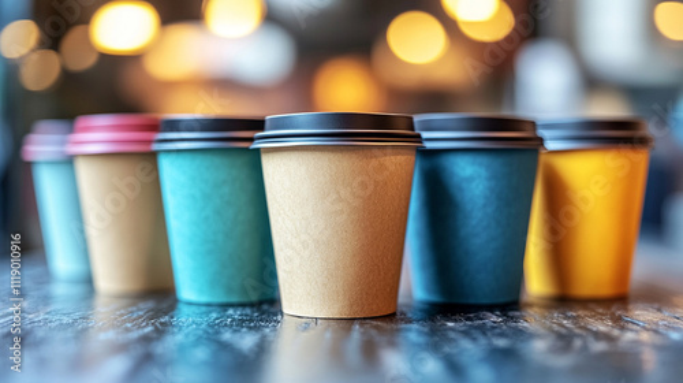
which is nearer, the black plastic lid @ (x=338, y=130) or pixel (x=577, y=189)

The black plastic lid @ (x=338, y=130)

Determine whether the takeaway cup @ (x=339, y=208) or pixel (x=60, y=174) is closer to the camera.

The takeaway cup @ (x=339, y=208)

How far into the scene is the blue paper cup @ (x=471, y=208), counting from the camera? Give it in cm.

61.9 cm

Estimate the true distance between the takeaway cup @ (x=339, y=208) and the blue paper cup @ (x=471, y=208). Give it in cm.

9.0 cm

the depth at the yellow paper cup @ (x=586, y=208)? Give it in cm.

65.4 cm

